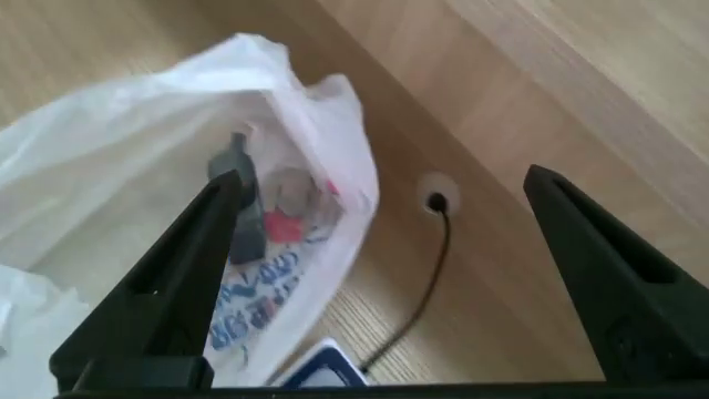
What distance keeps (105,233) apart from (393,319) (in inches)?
9.82

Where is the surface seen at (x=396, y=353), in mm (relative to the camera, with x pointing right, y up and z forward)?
(35, -131, 307)

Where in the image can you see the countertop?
(487, 266)

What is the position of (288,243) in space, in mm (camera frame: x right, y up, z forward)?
(-57, -39, 314)

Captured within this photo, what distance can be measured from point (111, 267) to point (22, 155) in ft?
0.378

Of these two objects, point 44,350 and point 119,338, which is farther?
point 44,350

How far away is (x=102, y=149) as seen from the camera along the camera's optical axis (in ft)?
0.981

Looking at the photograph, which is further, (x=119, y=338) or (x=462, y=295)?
(x=462, y=295)

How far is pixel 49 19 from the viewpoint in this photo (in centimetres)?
34.5

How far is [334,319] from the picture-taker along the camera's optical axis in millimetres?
307

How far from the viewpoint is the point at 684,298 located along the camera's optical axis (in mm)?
68

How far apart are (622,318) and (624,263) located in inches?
0.46

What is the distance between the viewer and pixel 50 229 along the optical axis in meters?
0.281

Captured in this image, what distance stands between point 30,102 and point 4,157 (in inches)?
2.48

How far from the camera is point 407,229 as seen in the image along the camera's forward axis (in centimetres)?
35.4

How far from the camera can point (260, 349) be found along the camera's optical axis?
271 millimetres

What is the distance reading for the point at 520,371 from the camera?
1.074ft

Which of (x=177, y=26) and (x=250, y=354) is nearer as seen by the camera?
(x=250, y=354)
